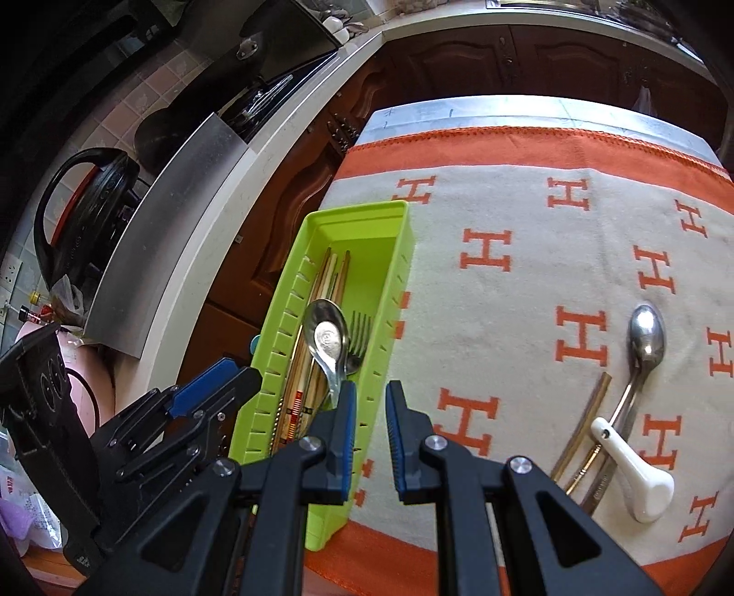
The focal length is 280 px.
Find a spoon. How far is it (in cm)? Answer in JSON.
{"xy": [325, 325], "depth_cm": 25.1}
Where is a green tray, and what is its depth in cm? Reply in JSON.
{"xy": [375, 232], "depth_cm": 28.2}
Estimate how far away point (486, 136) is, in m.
0.28
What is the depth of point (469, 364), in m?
0.20
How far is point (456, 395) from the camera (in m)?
0.20
